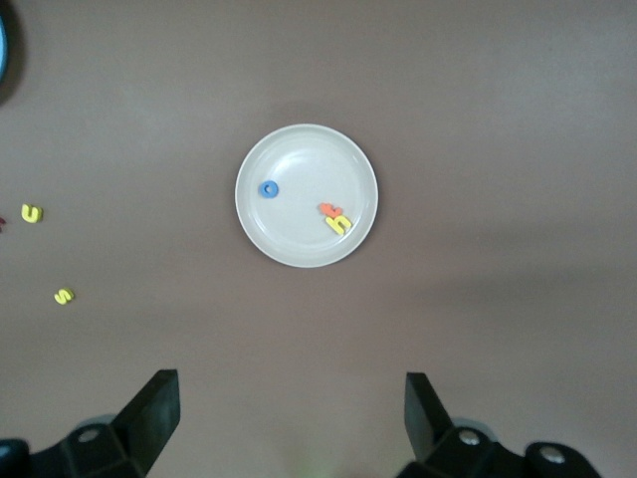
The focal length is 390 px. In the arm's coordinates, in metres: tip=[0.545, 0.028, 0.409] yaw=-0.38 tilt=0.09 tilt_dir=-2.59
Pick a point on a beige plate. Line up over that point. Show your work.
Beige plate: at (300, 160)
Going straight down, the gripper lands at: (325, 229)
Gap right in the image ≈ -0.035 m
Gap up in the image ≈ 0.098 m
Image right, in the arm's axes = (cos(yaw), sin(yaw)) = (cos(-0.38), sin(-0.38)) = (0.929, -0.371)
Image up, in the arm's axes = (-sin(yaw), cos(yaw)) = (0.371, 0.929)
Move = gap right × image right + gap up × image up = -0.035 × (0.929, -0.371) + 0.098 × (0.371, 0.929) = (0.004, 0.104) m
Goal = tip + move = (0.545, 0.028) + (0.004, 0.104) = (0.549, 0.132) m
Distance to move = √(0.004² + 0.104²) = 0.104 m
Lined up before the move (within 0.02 m)? 0.104 ≥ 0.02, so no
